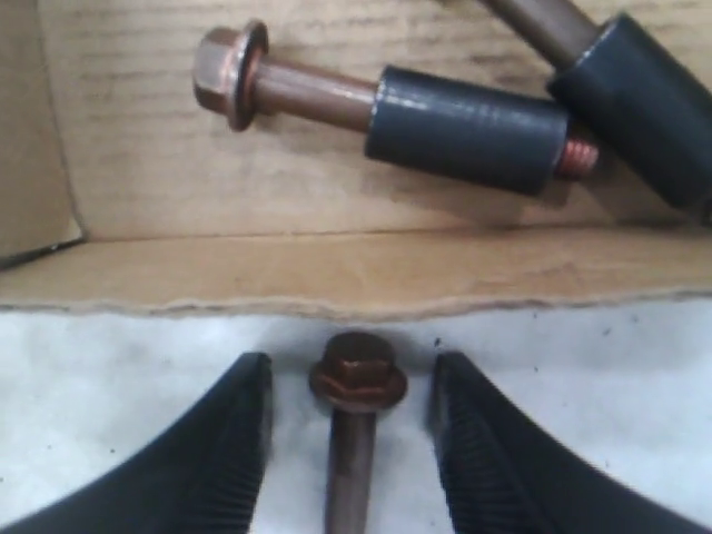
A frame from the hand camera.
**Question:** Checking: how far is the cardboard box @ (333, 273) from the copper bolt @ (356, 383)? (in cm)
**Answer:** Approx. 2.5 cm.

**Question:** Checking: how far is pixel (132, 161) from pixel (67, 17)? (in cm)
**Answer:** Approx. 3.2 cm.

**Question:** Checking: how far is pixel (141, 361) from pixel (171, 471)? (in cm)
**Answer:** Approx. 6.0 cm.

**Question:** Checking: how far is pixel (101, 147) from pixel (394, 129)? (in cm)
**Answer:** Approx. 6.4 cm.

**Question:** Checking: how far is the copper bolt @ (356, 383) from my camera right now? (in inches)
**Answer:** Approx. 4.3 in.

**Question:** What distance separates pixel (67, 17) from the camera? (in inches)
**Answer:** Approx. 4.5 in.

